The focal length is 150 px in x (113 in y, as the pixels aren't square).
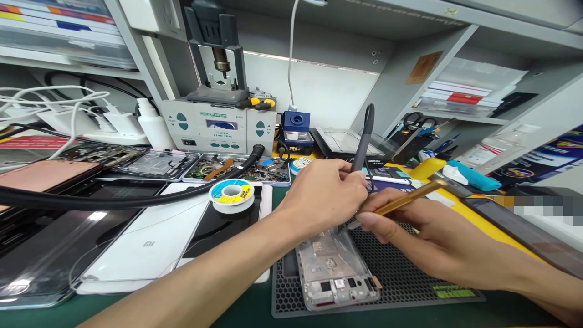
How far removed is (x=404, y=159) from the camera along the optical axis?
41.1 cm

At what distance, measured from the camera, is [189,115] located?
248mm

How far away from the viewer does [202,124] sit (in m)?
0.26

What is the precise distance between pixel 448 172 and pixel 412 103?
246mm

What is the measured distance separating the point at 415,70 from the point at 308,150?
0.32 meters

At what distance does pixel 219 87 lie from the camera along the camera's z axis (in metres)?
0.27

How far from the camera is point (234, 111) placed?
0.808 feet

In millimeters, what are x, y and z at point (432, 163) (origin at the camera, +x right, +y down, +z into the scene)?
(321, -1, 328)

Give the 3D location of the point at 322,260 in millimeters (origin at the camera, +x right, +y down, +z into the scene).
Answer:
(37, 140, 161)

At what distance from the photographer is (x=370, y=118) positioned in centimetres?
19.6

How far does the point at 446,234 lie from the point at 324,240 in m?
0.12

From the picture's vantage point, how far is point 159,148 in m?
0.28

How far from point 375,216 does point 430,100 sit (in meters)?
0.38

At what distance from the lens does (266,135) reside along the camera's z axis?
28.2cm

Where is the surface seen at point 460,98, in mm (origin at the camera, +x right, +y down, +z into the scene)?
(369, -187, 314)

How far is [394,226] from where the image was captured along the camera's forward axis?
13.1 cm
